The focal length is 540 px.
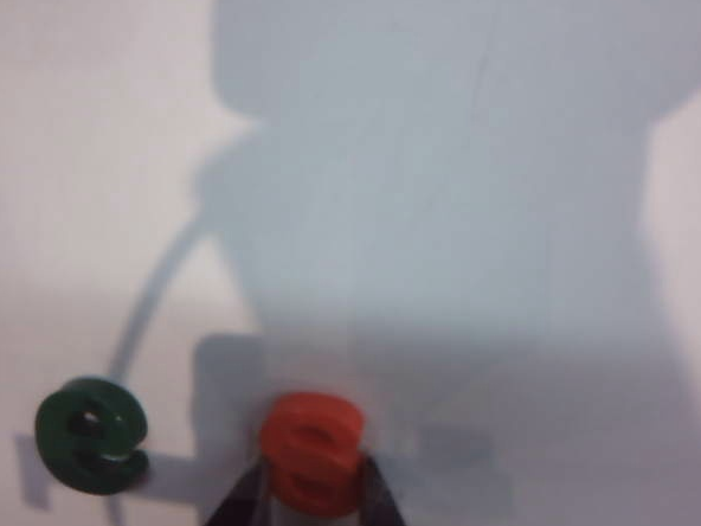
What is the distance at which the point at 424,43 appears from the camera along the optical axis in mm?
84

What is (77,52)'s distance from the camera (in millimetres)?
95

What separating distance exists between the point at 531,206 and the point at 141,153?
0.068 meters

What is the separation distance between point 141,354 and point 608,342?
0.086 m

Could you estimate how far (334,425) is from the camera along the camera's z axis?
0.097 meters

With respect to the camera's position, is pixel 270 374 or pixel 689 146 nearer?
pixel 689 146

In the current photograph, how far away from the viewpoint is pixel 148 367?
10.8 cm

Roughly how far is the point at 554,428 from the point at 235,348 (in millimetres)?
60

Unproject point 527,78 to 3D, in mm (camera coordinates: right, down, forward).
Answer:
(27, -28, 82)

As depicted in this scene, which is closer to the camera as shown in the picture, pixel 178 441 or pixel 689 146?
pixel 689 146

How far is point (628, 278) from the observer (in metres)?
0.086

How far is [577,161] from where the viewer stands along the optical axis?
0.083 metres

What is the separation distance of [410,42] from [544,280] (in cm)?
4.4

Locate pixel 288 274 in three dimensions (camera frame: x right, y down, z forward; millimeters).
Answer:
(-11, 2, 98)

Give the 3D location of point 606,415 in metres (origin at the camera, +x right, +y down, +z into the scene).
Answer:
(0.044, 0.026, 0.092)

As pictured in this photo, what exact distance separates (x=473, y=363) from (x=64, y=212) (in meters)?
0.081

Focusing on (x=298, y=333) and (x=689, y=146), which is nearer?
(x=689, y=146)

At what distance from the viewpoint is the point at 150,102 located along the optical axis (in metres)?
0.095

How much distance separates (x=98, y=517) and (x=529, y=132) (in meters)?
0.119

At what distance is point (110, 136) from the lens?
0.322 feet

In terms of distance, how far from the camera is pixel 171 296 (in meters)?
0.104
